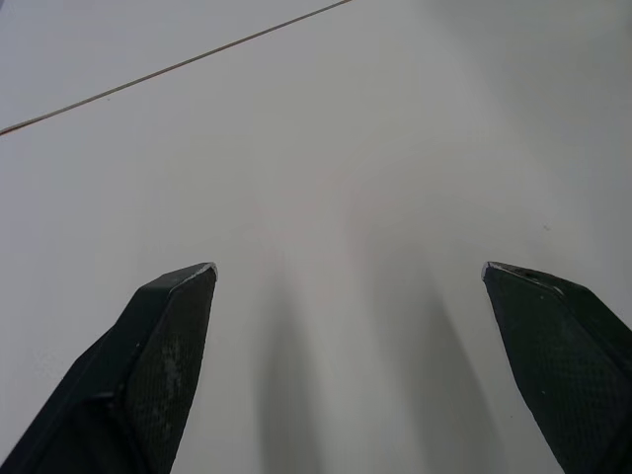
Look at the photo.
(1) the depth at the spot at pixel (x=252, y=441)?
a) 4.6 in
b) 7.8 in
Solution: a
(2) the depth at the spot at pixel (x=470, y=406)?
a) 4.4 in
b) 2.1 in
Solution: a
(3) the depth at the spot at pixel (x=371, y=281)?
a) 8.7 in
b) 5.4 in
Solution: b
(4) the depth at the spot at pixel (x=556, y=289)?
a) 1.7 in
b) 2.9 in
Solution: b
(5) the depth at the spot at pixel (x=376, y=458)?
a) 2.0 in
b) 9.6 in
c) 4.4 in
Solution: c
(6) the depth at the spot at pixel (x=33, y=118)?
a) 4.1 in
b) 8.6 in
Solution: b
